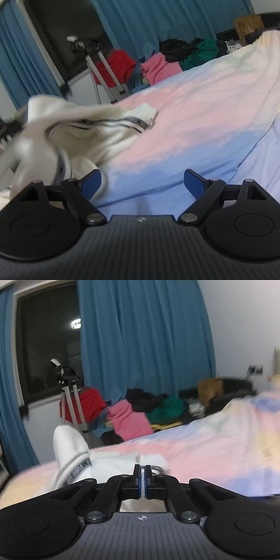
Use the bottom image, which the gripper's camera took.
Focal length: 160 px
**I want to know how far the bed seen at [227, 439] is from the camera. (Unit: centimeters) Leave out the unit.**
55

**I want to know how far point [236, 345] is from the camera. (Unit: centimeters) Leave out the unit.**
139

**I want to know how far point [26, 359] is from the camera. (Unit: centimeters) Leave out the unit.**
142

**I want to know how far point [207, 327] is from the camera. (Unit: centimeters) Leave out the unit.**
163

**I want to know how far point [144, 325] is from the camera. (Unit: centimeters) Leave out the unit.**
150

**I want to know how far point [84, 421] is from the camera. (Unit: centimeters) Leave out the unit.**
128

**Camera-to-point [75, 420] range? (Unit: centimeters) Leave out the unit.**
112

